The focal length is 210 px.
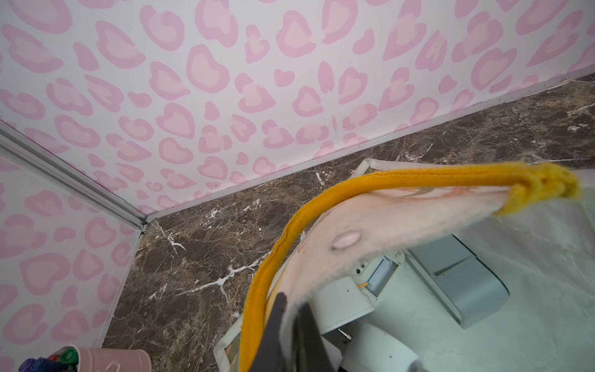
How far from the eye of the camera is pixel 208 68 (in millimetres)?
359

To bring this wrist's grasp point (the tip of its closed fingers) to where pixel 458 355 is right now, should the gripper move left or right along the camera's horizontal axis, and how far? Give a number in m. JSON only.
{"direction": "right", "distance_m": 0.191}

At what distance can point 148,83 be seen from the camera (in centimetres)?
36.5

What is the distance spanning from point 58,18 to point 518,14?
0.71 metres

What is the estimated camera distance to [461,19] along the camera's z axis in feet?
1.11

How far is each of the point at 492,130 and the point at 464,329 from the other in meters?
0.34

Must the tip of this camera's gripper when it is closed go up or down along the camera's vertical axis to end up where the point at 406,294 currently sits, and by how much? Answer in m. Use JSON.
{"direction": "down", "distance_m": 0.088}

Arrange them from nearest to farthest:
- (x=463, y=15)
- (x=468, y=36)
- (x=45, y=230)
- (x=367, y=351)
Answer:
(x=367, y=351) → (x=463, y=15) → (x=468, y=36) → (x=45, y=230)

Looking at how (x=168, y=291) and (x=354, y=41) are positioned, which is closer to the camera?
(x=354, y=41)

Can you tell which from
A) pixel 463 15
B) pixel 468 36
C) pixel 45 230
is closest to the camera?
pixel 463 15

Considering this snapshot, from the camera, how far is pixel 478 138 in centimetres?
38.4

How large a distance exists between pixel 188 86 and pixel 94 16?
0.14 m

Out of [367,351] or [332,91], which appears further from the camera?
[332,91]

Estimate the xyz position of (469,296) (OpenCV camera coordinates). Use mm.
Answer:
(156, 90, 181)

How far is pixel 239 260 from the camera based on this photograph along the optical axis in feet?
1.34

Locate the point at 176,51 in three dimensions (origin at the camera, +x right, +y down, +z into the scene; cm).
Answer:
(-18.5, -20.4, 33.6)

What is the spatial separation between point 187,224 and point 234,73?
13.78 inches

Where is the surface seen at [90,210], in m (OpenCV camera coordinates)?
(-0.495, 0.058, 0.513)

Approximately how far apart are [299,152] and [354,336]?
0.36 meters

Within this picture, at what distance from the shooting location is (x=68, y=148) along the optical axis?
440 mm

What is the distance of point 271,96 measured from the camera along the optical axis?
40.2 centimetres

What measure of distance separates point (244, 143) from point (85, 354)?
0.40 meters

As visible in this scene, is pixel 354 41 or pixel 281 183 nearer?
pixel 354 41

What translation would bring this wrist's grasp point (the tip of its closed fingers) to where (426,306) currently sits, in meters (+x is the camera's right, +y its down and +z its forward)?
(0.178, 0.097, 0.176)

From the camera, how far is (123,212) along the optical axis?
0.57 m

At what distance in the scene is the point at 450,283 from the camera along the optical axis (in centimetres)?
18.9

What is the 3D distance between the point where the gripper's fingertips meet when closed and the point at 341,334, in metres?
0.18
